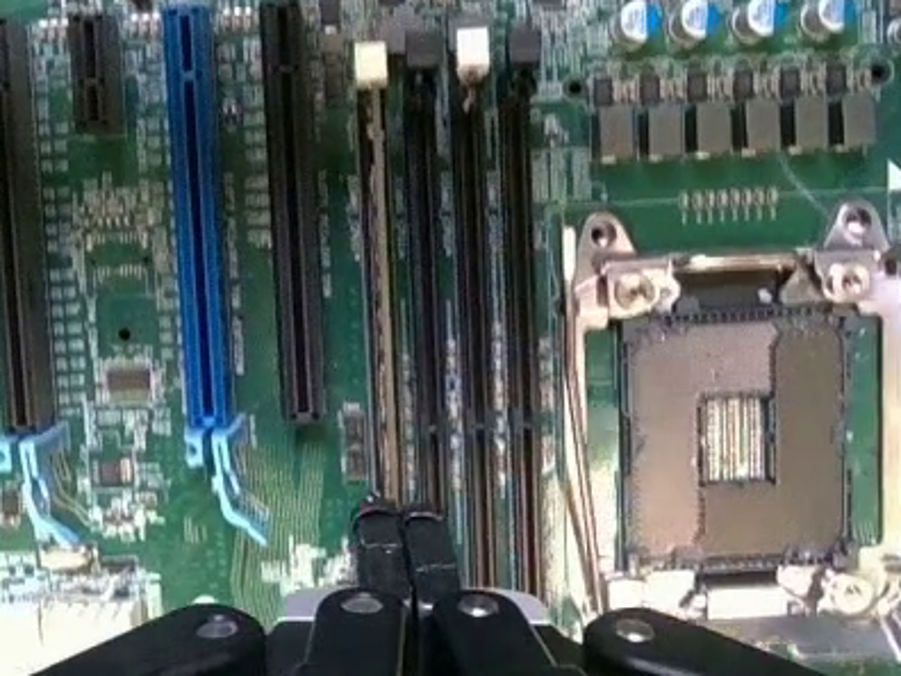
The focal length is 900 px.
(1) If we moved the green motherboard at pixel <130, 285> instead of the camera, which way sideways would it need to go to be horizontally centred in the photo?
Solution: right
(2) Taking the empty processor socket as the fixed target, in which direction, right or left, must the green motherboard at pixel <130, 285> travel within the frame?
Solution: right
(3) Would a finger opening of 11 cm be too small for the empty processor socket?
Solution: No
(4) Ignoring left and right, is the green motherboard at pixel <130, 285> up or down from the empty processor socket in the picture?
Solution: up
